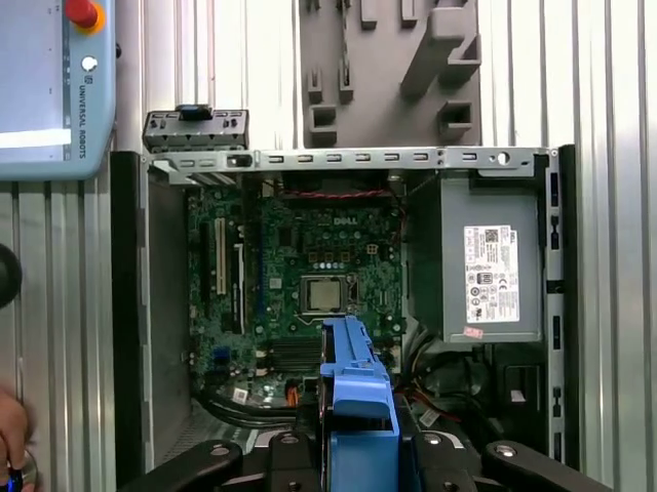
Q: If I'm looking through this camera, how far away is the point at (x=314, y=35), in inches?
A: 18.7 in
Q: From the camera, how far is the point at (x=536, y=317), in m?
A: 0.323 m
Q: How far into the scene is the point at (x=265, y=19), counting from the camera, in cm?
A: 48.1 cm
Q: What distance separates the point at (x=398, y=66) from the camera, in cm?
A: 47.5 cm
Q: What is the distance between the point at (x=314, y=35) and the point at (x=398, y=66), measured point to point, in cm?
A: 10.5 cm
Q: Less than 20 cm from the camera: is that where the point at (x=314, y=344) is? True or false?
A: false
